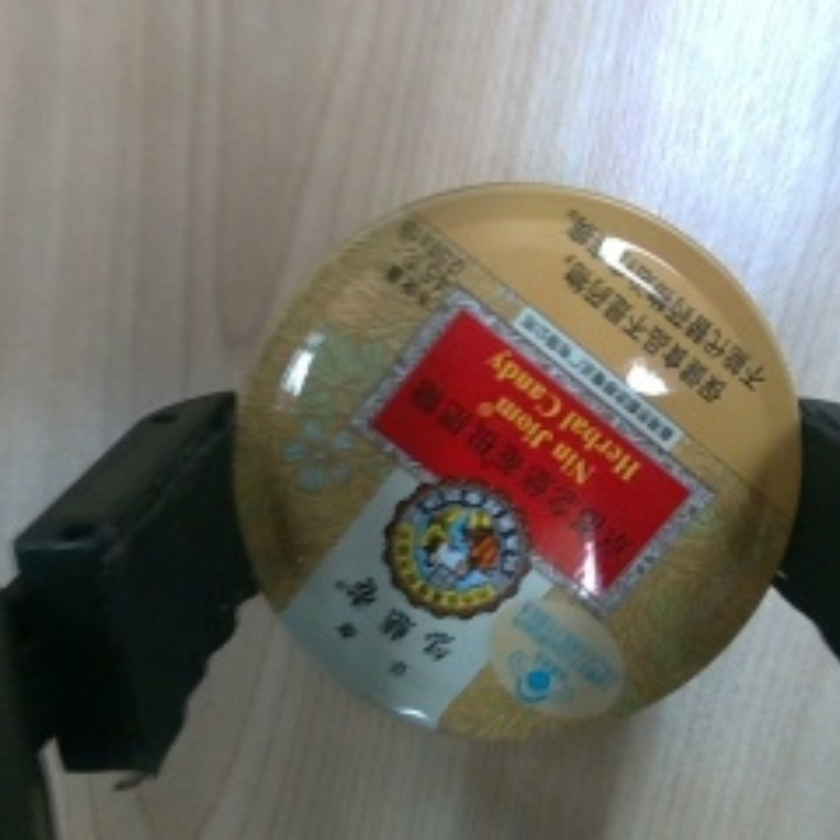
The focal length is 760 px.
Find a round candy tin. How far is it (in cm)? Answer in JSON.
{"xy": [519, 435], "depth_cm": 8.3}
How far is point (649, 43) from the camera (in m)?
0.11
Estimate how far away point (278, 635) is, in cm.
12.3
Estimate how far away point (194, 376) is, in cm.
11.6
